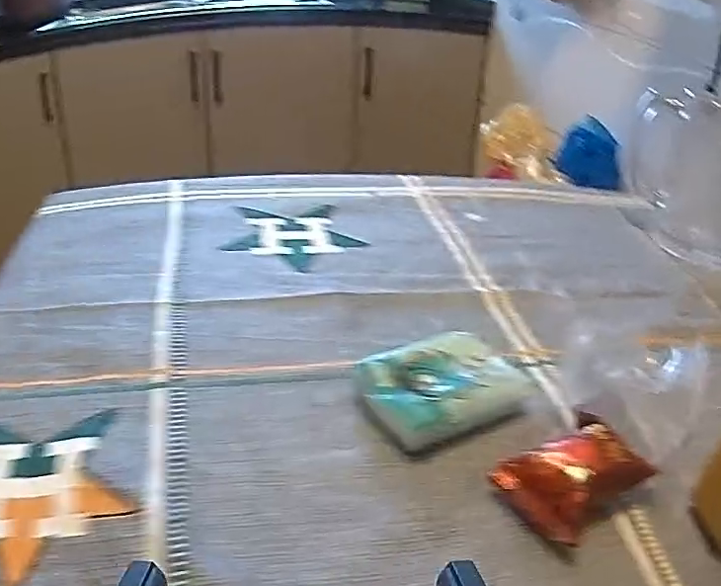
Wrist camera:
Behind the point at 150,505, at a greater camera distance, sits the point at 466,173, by 1.42 m.
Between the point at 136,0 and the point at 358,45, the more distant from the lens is the point at 136,0.
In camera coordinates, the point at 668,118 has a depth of 0.49 m.
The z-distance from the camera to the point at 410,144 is 1.58 m.
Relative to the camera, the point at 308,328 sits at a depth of 0.35 m.
